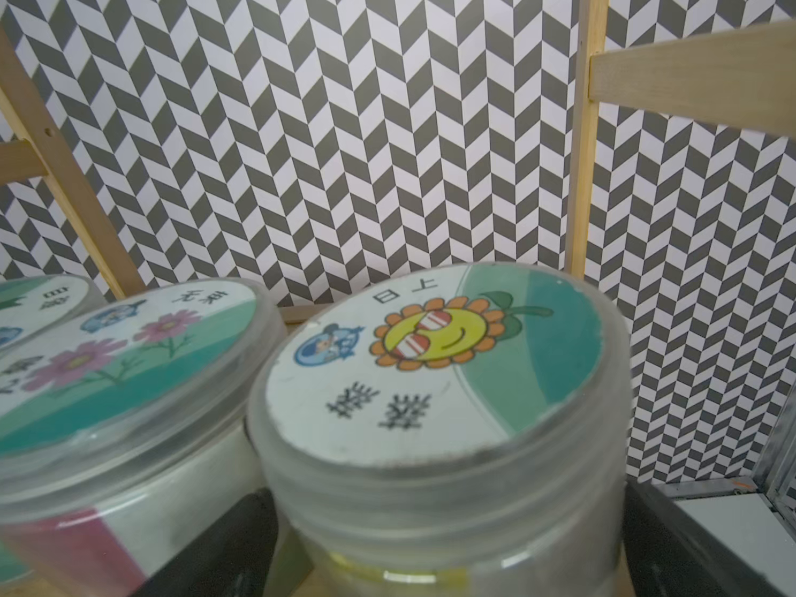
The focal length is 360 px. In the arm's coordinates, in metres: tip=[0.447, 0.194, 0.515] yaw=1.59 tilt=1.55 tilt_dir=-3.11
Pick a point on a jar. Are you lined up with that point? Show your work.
Jar: at (439, 407)
Spot straight below the gripper: (424, 500)
Offset right in the image ≈ 0.009 m
Offset up in the image ≈ -0.010 m (measured parallel to the ground, though from here the point appears above the landing spot)
Image right, in the arm's axes = (cos(yaw), sin(yaw)) = (cos(1.59), sin(1.59)) = (-0.019, 1.000)
Image up, in the arm's axes = (-sin(yaw), cos(yaw)) = (-1.000, -0.019)
Move = offset right × image right + offset up × image up = 0.009 × (-0.019, 1.000) + (-0.010) × (-1.000, -0.019) = (0.010, 0.009) m
Goal = tip + move = (0.447, 0.194) + (0.010, 0.009) = (0.457, 0.203) m
Distance to move = √(0.010² + 0.009²) = 0.013 m
Lined up (within 0.02 m)? 0.013 < 0.02, so yes
